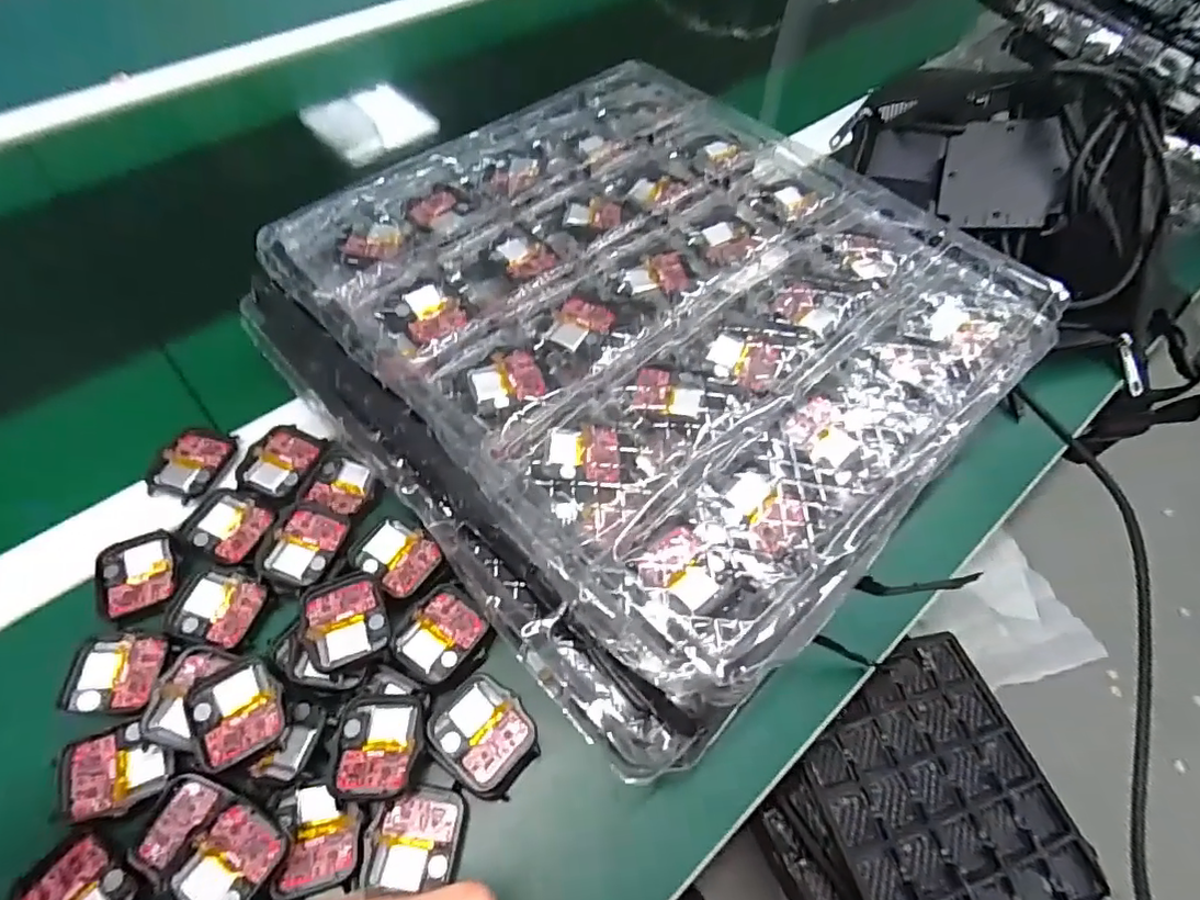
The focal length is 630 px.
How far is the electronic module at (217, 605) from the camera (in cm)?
31.4
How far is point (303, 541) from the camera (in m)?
0.323
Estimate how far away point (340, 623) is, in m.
0.294
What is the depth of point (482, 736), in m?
0.279
